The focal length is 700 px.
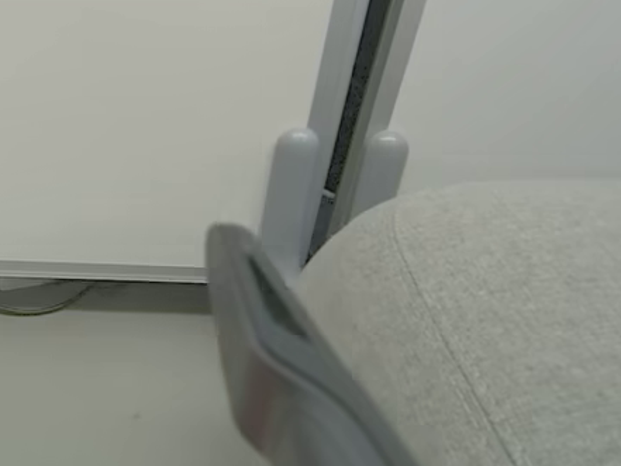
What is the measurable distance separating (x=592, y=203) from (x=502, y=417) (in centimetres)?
15.3

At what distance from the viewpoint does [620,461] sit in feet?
0.781

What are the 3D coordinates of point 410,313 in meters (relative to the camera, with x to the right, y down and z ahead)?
(0.038, 0.033, 0.312)

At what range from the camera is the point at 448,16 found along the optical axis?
2.069 ft

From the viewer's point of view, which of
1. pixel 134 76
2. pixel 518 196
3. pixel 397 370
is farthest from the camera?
pixel 134 76

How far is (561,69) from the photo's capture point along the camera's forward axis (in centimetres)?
68.5

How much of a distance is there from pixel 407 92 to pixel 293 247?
0.595 ft

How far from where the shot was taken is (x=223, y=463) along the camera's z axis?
0.622 meters

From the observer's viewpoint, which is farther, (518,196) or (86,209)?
(86,209)

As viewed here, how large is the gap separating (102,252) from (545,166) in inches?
16.93

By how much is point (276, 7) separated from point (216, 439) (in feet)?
1.262

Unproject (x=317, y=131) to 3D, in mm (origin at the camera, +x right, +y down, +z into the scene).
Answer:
(5, -93, 665)

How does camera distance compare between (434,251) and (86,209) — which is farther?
(86,209)

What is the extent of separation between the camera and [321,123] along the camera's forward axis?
2.168 ft

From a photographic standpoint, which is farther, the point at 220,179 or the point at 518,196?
the point at 220,179

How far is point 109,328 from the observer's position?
0.723 metres

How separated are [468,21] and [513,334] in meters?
0.414

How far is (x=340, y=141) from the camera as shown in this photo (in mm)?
682

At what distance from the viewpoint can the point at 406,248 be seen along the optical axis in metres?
0.350

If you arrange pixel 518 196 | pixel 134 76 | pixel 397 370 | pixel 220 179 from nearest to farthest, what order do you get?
pixel 397 370, pixel 518 196, pixel 134 76, pixel 220 179

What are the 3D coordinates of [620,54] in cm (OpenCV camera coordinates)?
(25.5, -15.4, 69.0)

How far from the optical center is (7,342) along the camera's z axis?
2.190 ft

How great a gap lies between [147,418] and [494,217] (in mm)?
406
